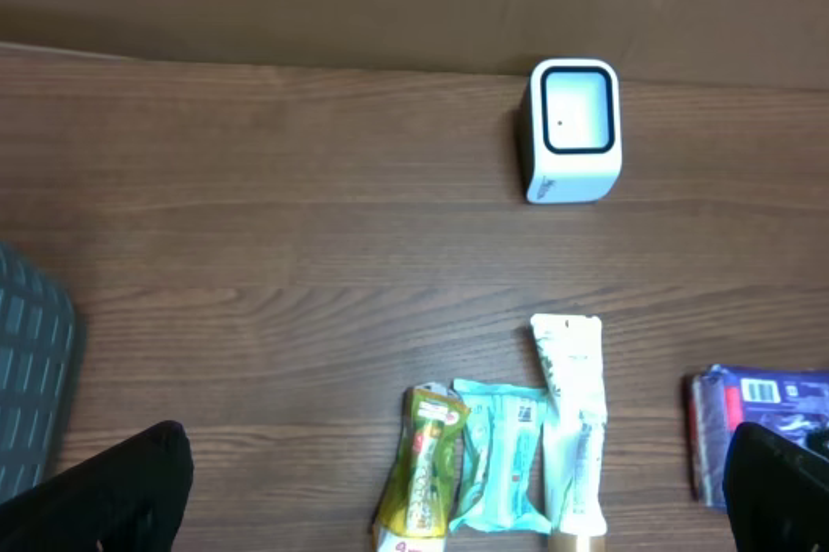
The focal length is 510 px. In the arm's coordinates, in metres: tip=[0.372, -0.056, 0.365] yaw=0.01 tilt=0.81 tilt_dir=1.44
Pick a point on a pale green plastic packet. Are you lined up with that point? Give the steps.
Pale green plastic packet: at (498, 510)
Spot straight below the gripper: (386, 452)
Offset right in the picture ≈ 0.091 m
Offset up in the picture ≈ -0.044 m
Picture right, in the arm's axes = (cos(yaw), sin(yaw)) = (cos(0.01), sin(0.01)) = (1.000, 0.010)
Picture up, in the arm's axes = (-sin(yaw), cos(yaw)) = (-0.010, 1.000)
Move = offset right × picture right + offset up × picture up = 0.091 × (1.000, 0.010) + (-0.044) × (-0.010, 1.000) = (0.091, -0.043) m
New position = tip + move = (0.372, -0.056) + (0.091, -0.043) = (0.463, -0.099) m
Length of the move = √(0.091² + (-0.043)²) = 0.101 m
Lined up (within 0.02 m)? 0.101 ≥ 0.02, so no
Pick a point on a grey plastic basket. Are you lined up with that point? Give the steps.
Grey plastic basket: at (13, 325)
Spot straight below the gripper: (386, 452)
Offset right in the picture ≈ -0.252 m
Offset up in the picture ≈ 0.076 m
Picture right, in the arm's axes = (cos(yaw), sin(yaw)) = (cos(0.01), sin(0.01)) = (1.000, 0.010)
Picture up, in the arm's axes = (-sin(yaw), cos(yaw)) = (-0.010, 1.000)
Move = offset right × picture right + offset up × picture up = -0.252 × (1.000, 0.010) + 0.076 × (-0.010, 1.000) = (-0.253, 0.073) m
New position = tip + move = (0.372, -0.056) + (-0.253, 0.073) = (0.119, 0.017) m
Length of the move = √((-0.253)² + 0.073²) = 0.263 m
Lined up (within 0.02 m)? 0.263 ≥ 0.02, so no
